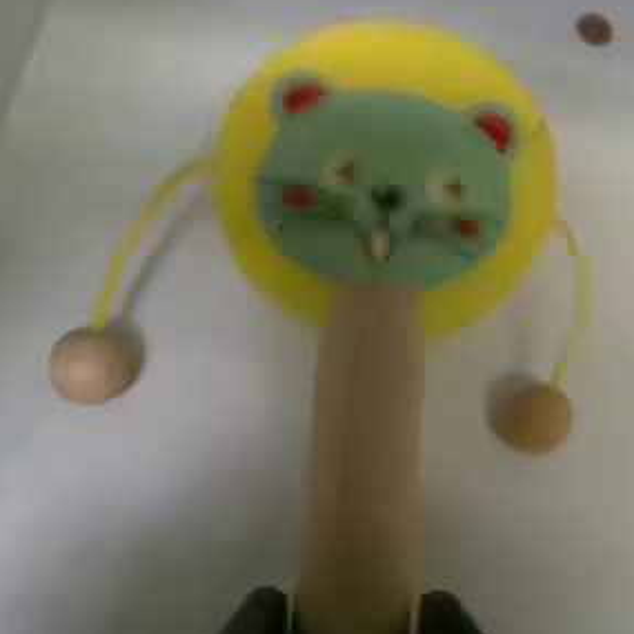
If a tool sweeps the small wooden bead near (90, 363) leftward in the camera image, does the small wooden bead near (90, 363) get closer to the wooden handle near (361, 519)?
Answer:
No.
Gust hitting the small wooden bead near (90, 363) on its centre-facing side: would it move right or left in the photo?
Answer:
Left.
